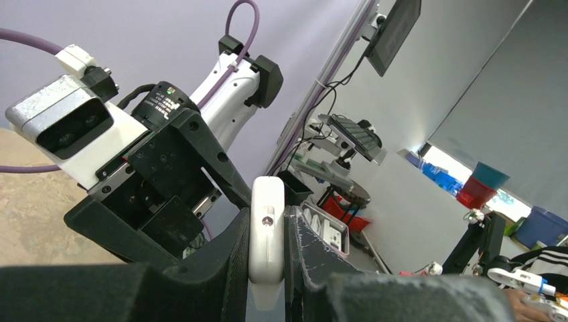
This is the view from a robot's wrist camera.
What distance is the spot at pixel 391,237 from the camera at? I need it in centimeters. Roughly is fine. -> 297 cm.
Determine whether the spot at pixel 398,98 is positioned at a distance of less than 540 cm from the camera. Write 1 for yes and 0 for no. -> 1
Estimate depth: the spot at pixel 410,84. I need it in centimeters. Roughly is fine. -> 275 cm.
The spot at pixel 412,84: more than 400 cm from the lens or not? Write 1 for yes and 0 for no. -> 0
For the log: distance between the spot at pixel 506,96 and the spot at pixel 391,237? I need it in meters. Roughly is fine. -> 1.77 m.
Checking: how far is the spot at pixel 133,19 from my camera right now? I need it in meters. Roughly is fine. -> 0.63 m.
